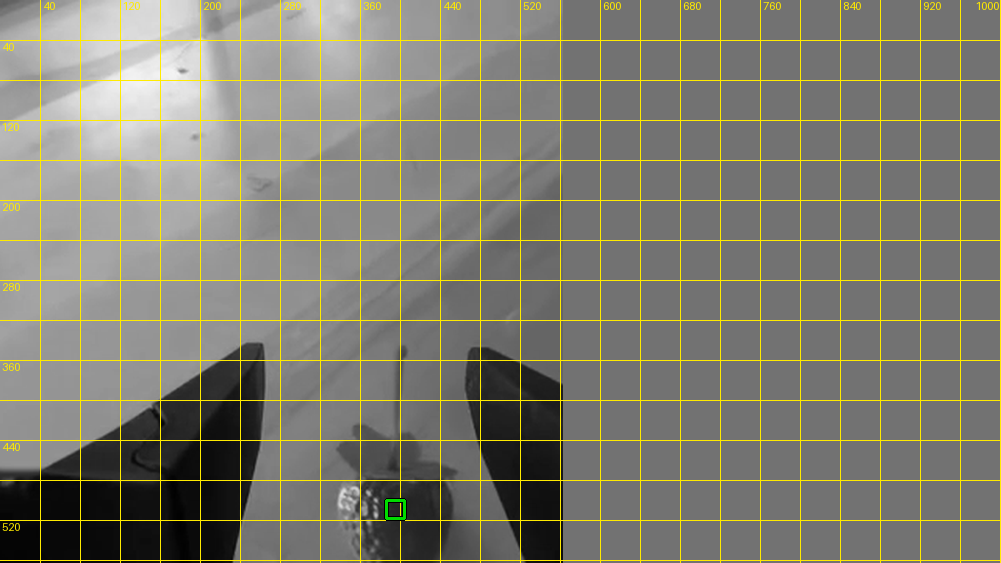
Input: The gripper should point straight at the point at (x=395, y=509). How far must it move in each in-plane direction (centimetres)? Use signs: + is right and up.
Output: (0.6, -2.6)
